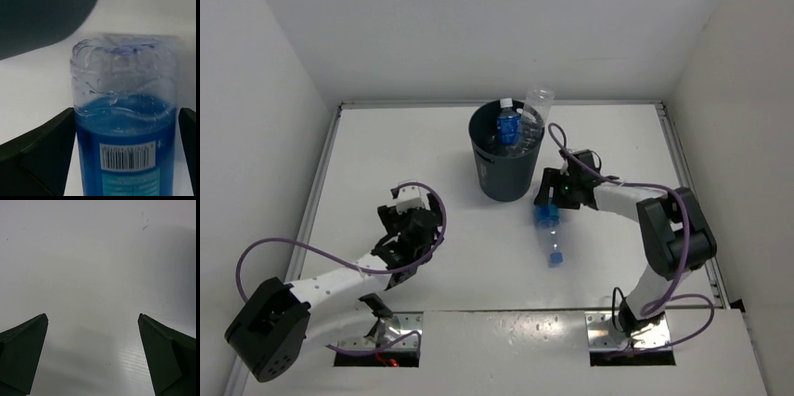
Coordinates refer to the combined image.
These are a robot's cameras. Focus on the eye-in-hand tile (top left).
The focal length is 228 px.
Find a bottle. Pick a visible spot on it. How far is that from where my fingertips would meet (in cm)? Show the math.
Where the fingertips would meet: pixel (127, 112), depth: about 14.9 cm
Bottle: pixel (127, 169), depth: about 12.2 cm
Forward = object depth - fingertip depth = 12.2 - 14.9 = -2.7 cm
Right of the fingertips: about 0.0 cm
Down from the fingertips: about 2.7 cm
Distance = sqrt(forward^2 + right^2 + down^2) = sqrt((-2.7)^2 + 0.0^2 + 2.7^2) = 3.8 cm
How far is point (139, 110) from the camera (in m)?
0.13
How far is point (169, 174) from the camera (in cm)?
14.2
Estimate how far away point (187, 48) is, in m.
0.15
